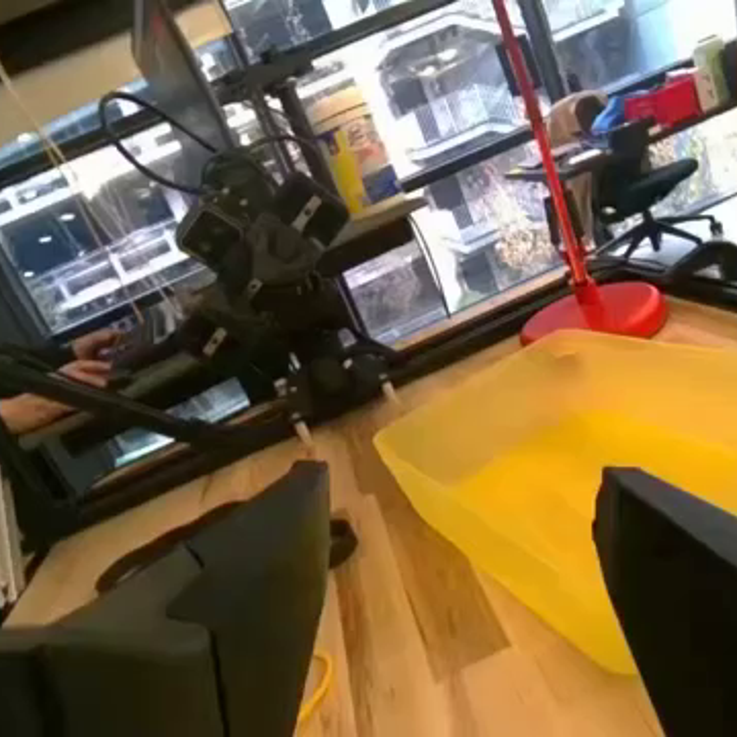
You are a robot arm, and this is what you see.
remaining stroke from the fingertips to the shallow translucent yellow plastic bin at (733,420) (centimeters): 28
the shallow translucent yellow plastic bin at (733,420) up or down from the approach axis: down
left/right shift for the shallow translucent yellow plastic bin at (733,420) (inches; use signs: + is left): -7
